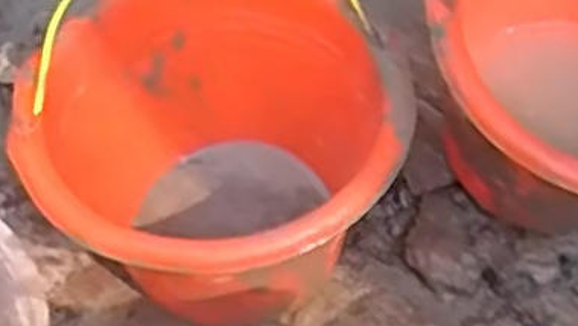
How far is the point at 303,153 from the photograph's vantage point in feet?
2.985

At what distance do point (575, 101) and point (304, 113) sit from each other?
24.8 centimetres

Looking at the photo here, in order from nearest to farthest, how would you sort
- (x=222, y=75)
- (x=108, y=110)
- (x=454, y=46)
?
1. (x=454, y=46)
2. (x=108, y=110)
3. (x=222, y=75)

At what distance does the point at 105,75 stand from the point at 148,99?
0.067m

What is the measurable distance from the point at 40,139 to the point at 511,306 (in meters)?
0.404

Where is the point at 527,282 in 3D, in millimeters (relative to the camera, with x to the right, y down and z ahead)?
(202, 101, 814)

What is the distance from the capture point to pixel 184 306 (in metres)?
0.749

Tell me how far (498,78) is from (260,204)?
0.243m

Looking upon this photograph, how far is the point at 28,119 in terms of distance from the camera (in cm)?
68.3

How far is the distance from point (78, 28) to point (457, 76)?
30.0 centimetres

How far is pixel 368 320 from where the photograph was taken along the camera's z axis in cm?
80.1

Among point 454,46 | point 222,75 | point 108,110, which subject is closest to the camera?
point 454,46

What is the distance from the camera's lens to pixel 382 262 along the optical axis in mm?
835

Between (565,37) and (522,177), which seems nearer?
(522,177)

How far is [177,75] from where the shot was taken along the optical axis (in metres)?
0.846

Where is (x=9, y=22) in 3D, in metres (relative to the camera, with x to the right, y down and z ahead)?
(-0.294, -0.149, 1.041)

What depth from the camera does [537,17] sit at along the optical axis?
2.793 ft

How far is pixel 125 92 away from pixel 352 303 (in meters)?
0.256

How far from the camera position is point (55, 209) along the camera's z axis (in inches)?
25.48

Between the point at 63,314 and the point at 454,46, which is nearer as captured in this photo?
the point at 454,46

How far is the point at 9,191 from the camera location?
923mm

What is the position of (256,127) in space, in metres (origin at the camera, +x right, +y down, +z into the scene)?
(-0.030, -0.033, 0.896)
